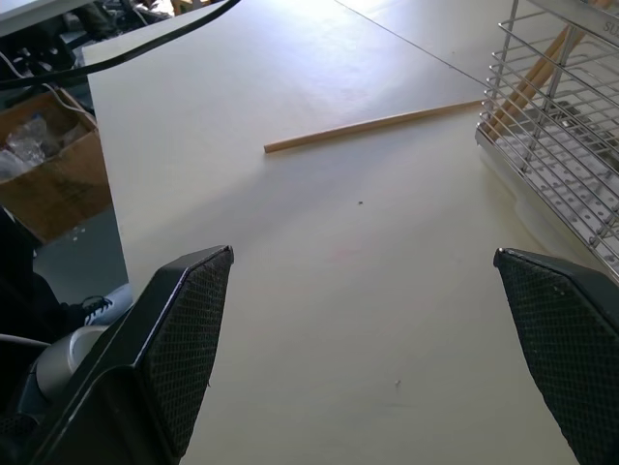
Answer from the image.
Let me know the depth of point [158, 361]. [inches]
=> Approx. 2.4 in.
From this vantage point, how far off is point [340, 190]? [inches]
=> Approx. 13.3 in.
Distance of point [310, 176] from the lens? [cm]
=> Approx. 35.4 cm.
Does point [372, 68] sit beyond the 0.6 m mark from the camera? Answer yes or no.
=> No.
